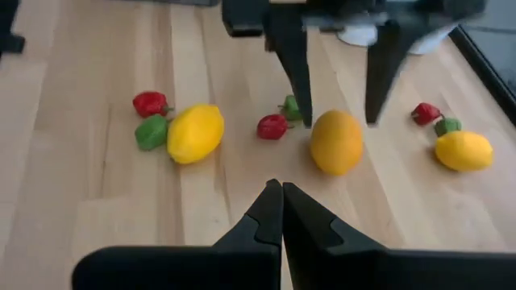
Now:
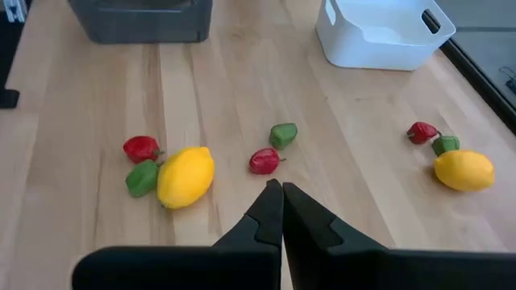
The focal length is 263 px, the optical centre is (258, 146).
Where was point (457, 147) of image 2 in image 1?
[458, 129]
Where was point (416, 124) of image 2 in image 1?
[421, 105]
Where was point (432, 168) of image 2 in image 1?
[433, 148]
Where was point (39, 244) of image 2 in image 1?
[47, 187]
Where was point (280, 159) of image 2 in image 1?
[288, 127]
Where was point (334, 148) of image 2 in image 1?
hidden
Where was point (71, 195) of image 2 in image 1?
[79, 144]
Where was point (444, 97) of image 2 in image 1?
[449, 82]
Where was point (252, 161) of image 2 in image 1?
[260, 126]
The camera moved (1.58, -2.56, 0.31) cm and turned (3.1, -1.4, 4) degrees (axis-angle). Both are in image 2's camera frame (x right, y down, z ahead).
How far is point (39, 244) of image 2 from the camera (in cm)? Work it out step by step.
Same point in image 1: (47, 187)
Lens distortion: small
With the camera's turn undone = (47, 187) rotated by (-3.1, 1.4, -4) degrees = (59, 215)
Parallax in y = 215 - 244 = -29 px
Pixels from centre = 215 - 146 = 69 px
Depth = (focal length * move down - pixels from centre * move ahead) / parallax = (263 * (-2.56) - 69 * 0.31) / (-29) = (-673.28 - 21.39) / (-29) = -694.67 / (-29) = 24.0 cm
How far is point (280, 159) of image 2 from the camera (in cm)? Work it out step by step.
Same point in image 1: (288, 127)
Lens distortion: small
With the camera's turn undone = (288, 127) rotated by (-3.1, 1.4, -4) degrees = (294, 139)
Parallax in y = 139 - 159 = -20 px
Pixels from centre = 139 - 146 = -7 px
Depth = (focal length * move down - pixels from centre * move ahead) / parallax = (263 * (-2.56) - (-7) * 0.31) / (-20) = (-673.28 - (-2.17)) / (-20) = -671.11 / (-20) = 33.6 cm
